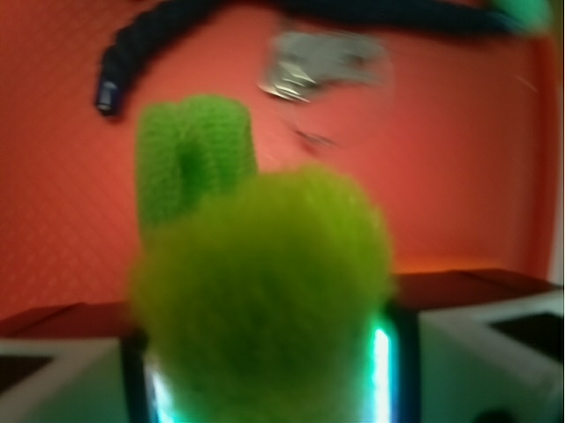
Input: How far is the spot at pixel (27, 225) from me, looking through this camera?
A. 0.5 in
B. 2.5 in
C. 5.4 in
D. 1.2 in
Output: C
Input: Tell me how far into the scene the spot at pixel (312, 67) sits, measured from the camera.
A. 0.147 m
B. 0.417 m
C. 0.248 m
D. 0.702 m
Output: A
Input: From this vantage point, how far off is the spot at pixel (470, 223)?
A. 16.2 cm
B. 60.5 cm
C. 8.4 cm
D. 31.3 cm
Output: A
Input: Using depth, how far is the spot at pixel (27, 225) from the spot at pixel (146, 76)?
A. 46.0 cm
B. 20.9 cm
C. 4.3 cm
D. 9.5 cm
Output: D
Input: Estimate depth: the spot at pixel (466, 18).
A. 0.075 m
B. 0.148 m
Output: B
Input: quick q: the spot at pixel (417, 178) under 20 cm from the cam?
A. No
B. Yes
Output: B
